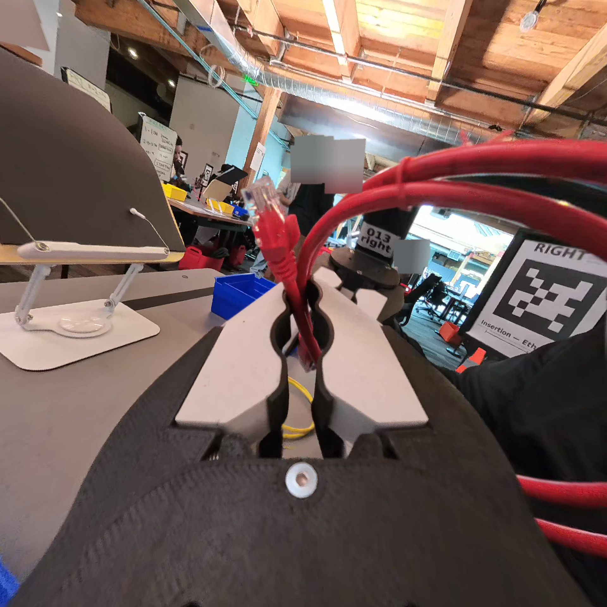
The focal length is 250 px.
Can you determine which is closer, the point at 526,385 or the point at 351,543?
the point at 351,543

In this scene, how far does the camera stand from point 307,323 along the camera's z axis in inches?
4.98

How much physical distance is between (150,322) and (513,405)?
67.4cm

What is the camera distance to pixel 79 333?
0.450 m

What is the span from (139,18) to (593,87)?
6794 millimetres

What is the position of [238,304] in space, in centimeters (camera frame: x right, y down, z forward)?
(-17.4, 0.3, 68.5)

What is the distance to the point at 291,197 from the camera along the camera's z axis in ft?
11.226

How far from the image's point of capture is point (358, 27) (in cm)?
322.9

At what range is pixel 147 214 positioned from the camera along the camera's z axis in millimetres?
506

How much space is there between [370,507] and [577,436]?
0.382 metres

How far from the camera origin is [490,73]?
3.089m

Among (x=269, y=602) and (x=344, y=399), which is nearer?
(x=269, y=602)

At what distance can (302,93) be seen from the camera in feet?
12.370

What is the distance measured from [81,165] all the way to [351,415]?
0.584 metres

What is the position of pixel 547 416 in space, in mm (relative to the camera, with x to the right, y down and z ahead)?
(297, 137, 310)

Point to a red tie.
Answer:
(402, 170)

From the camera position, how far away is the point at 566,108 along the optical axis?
3.005 meters

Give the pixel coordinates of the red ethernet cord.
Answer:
(460, 193)

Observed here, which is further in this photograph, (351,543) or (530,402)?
(530,402)
